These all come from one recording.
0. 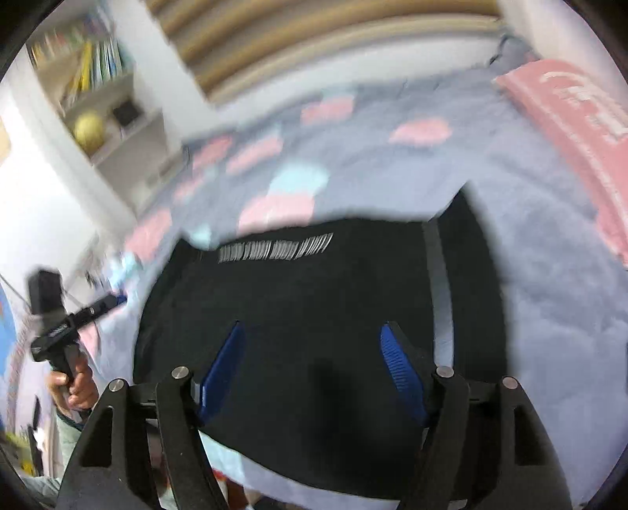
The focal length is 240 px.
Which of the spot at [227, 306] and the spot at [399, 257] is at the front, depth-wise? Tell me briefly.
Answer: It's the spot at [399, 257].
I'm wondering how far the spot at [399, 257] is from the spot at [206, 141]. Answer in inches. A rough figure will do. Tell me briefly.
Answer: Straight line: 57 inches.
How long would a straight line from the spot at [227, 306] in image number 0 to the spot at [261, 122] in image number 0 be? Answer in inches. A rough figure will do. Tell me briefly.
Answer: About 41 inches apart.
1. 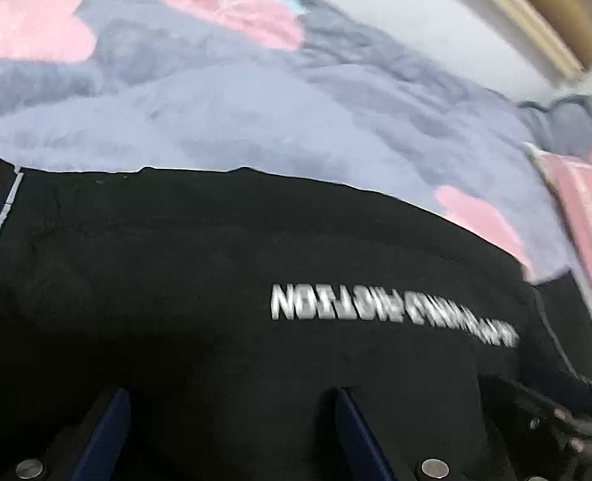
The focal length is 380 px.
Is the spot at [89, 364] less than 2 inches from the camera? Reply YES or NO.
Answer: NO
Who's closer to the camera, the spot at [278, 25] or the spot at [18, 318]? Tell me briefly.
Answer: The spot at [18, 318] is closer to the camera.
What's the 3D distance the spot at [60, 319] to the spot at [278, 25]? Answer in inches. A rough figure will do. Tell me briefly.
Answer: approx 21 inches
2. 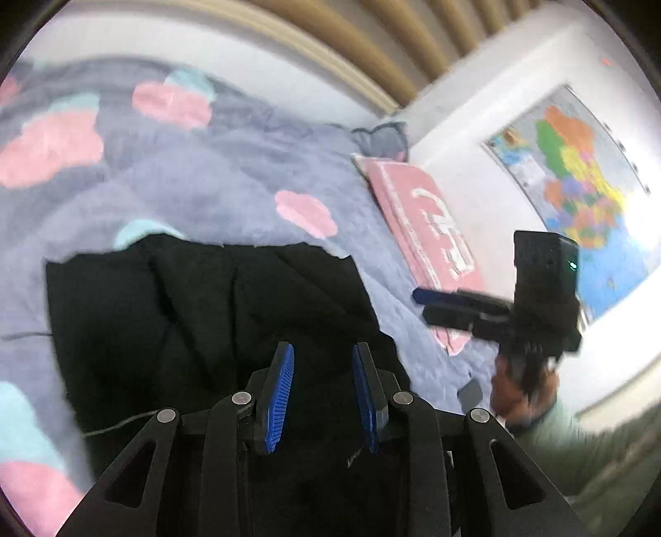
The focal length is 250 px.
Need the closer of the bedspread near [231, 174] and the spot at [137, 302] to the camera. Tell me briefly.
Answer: The spot at [137, 302].
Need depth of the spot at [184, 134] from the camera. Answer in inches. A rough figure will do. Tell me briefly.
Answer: Roughly 16 inches from the viewpoint.
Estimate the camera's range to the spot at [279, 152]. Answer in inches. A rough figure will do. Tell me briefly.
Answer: Around 23 inches.
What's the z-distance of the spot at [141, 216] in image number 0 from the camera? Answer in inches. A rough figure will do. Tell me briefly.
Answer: Depth: 39 inches.
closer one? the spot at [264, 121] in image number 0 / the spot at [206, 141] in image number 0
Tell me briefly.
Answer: I'd say the spot at [264, 121] in image number 0.
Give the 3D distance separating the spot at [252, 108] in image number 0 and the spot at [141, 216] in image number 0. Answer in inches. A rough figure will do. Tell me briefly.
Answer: approx 32 inches
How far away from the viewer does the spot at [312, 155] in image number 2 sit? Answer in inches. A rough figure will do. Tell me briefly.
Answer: Its depth is about 28 inches.
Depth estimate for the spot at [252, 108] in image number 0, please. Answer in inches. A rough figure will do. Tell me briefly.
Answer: 42 inches from the camera.
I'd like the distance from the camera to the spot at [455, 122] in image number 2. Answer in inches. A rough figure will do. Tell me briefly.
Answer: That's 33 inches.
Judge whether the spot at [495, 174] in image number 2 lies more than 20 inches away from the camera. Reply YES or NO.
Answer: YES
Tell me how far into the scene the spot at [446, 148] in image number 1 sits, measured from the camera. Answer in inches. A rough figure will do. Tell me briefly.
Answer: About 20 inches from the camera.
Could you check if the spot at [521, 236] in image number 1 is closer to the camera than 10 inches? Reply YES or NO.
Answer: NO
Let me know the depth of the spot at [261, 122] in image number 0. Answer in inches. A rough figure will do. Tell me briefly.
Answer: Close to 40 inches.
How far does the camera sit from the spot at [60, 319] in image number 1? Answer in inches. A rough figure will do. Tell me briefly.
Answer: The camera is 5 inches from the spot at [60, 319] in image number 1.
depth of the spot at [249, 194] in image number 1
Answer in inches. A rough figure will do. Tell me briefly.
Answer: Roughly 7 inches.
